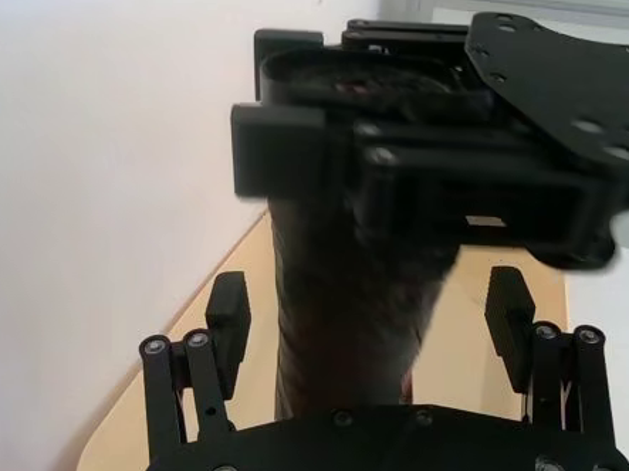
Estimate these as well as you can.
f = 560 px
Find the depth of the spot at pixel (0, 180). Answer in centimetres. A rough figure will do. 22
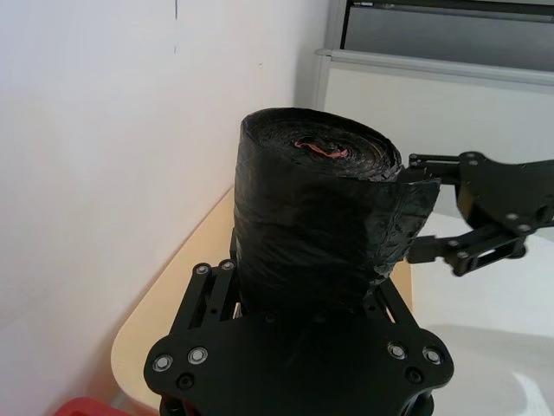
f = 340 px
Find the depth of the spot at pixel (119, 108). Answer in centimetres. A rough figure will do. 24
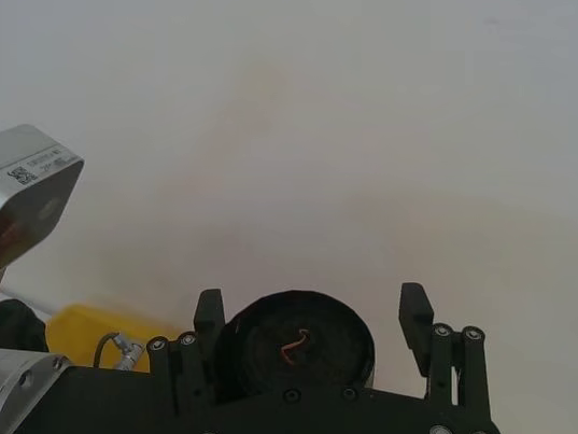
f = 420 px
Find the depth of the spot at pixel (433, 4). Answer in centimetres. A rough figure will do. 23
